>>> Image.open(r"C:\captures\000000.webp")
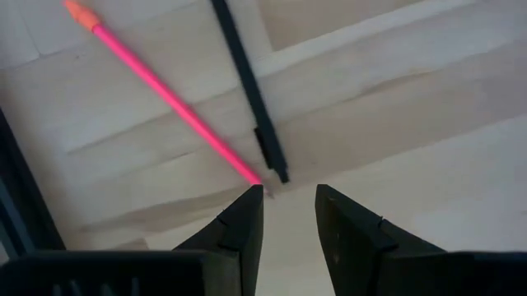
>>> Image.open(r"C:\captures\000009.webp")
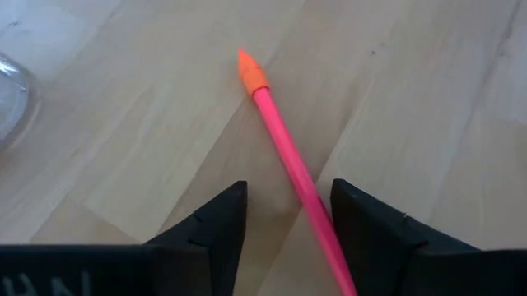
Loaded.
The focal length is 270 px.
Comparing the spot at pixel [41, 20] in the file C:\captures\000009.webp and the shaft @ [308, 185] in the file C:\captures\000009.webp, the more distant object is the spot at pixel [41, 20] in the file C:\captures\000009.webp.
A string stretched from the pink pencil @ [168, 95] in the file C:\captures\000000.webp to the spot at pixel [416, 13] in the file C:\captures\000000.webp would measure 171mm.
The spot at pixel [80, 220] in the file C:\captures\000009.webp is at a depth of 96mm.
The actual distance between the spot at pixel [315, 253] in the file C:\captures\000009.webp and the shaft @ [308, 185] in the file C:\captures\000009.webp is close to 21mm.
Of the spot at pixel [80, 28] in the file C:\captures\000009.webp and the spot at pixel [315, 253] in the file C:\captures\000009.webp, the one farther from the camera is the spot at pixel [80, 28] in the file C:\captures\000009.webp.
